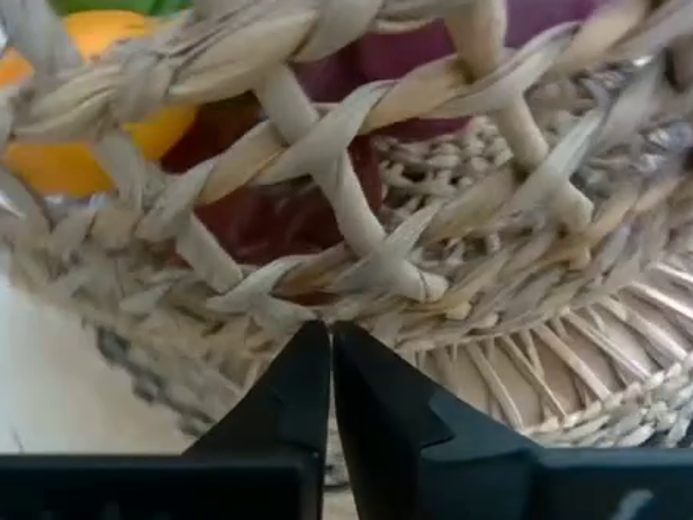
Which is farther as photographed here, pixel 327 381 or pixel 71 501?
pixel 327 381

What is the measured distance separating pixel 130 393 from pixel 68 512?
193mm

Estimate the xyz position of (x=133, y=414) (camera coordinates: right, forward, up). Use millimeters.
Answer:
(-88, 202, -64)

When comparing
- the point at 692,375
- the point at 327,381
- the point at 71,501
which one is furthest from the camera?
the point at 692,375

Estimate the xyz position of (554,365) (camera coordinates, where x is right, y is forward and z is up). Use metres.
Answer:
(0.085, 0.219, -0.044)

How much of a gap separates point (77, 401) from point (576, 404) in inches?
8.18

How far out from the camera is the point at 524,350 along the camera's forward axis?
8.67 inches

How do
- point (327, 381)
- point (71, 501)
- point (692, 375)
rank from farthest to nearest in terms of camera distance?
point (692, 375) > point (327, 381) > point (71, 501)

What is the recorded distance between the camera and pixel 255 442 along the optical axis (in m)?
0.059

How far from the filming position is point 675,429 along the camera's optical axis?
0.217 metres

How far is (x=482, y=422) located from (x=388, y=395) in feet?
0.043

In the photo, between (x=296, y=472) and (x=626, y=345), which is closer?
(x=296, y=472)

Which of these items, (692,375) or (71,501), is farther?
(692,375)

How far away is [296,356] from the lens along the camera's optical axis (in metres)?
0.086

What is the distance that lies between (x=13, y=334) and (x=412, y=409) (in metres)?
0.233

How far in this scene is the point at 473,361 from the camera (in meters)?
0.218

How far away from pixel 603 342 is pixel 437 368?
70 mm

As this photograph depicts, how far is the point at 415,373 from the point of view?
0.081 metres

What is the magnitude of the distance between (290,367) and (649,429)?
193 millimetres

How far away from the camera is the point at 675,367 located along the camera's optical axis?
0.220m

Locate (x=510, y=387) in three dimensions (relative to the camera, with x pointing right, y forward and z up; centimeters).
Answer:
(6.6, 21.6, -5.2)

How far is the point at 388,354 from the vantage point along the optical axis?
0.291ft

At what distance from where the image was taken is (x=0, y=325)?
232 millimetres
